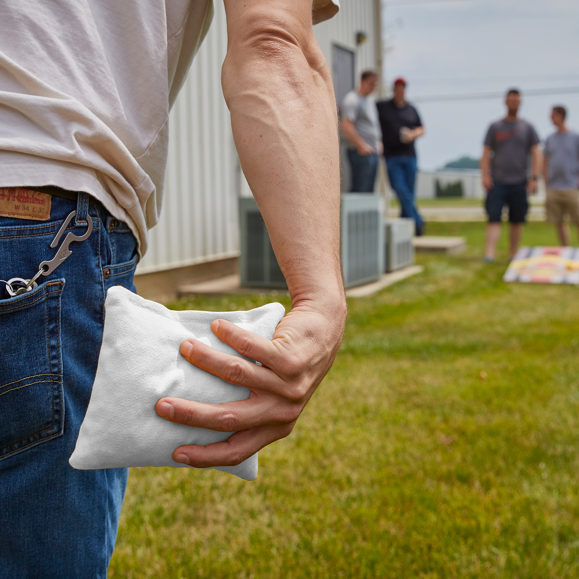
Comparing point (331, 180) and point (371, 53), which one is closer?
point (331, 180)

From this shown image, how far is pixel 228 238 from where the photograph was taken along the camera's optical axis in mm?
6730

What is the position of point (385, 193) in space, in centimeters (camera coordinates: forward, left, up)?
(1144, -178, 177)

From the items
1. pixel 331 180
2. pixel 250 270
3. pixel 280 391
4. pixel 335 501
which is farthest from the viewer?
pixel 250 270

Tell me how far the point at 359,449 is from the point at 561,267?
5178 mm

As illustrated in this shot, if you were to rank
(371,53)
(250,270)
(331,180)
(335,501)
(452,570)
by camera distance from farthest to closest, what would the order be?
(371,53)
(250,270)
(335,501)
(452,570)
(331,180)

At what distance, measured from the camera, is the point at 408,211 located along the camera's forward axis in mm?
9227

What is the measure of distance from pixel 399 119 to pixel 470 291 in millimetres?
3264

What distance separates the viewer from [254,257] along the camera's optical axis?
19.8 feet

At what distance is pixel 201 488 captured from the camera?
2.45m

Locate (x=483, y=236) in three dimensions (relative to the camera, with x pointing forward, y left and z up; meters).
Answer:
(13.26, -4.15, 1.14)

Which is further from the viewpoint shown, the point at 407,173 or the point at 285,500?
the point at 407,173

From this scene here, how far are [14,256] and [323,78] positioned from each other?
0.51 meters

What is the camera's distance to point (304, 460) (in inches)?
104

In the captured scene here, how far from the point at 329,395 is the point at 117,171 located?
2728 millimetres

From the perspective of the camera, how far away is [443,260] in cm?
868

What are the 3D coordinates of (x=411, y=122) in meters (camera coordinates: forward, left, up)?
(8.62, -1.69, 2.33)

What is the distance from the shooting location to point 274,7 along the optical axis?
883 mm

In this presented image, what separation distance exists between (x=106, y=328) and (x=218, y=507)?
5.78ft

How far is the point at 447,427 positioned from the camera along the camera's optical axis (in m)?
2.94

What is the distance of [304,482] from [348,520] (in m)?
0.32

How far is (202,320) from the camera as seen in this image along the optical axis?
2.44ft
